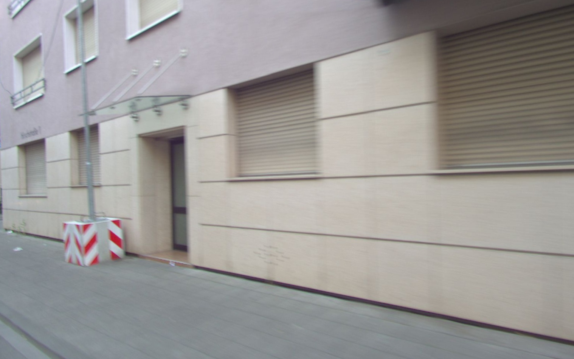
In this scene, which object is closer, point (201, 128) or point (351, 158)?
point (351, 158)

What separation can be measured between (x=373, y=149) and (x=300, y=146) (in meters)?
1.16

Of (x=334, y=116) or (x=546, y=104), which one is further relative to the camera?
(x=334, y=116)

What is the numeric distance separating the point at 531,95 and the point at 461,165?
0.83m

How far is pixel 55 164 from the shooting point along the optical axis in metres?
9.64

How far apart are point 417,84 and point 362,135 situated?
747mm

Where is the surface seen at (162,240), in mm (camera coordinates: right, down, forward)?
(-2463, 1174, 7299)

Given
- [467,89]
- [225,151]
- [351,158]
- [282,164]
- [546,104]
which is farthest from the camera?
[225,151]

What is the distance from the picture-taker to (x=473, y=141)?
3793 millimetres

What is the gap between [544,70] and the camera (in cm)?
343

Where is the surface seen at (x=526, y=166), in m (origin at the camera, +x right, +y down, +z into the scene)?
(2.00, -0.10, 3.28)

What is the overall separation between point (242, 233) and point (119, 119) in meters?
4.02

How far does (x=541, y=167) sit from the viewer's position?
10.5 ft

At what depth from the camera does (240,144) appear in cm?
569

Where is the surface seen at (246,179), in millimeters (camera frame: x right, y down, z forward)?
(-576, 7, 5280)

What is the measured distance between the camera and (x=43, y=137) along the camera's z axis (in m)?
10.1

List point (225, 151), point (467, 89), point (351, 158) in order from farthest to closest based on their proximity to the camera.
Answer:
1. point (225, 151)
2. point (351, 158)
3. point (467, 89)

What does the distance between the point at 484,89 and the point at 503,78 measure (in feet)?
0.58

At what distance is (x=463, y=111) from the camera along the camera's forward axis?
12.6ft

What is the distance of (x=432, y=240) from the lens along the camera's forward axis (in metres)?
3.74

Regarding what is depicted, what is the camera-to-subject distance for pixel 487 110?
12.1ft

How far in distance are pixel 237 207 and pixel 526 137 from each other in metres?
3.50

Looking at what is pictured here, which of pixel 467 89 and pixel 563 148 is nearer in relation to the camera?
pixel 563 148
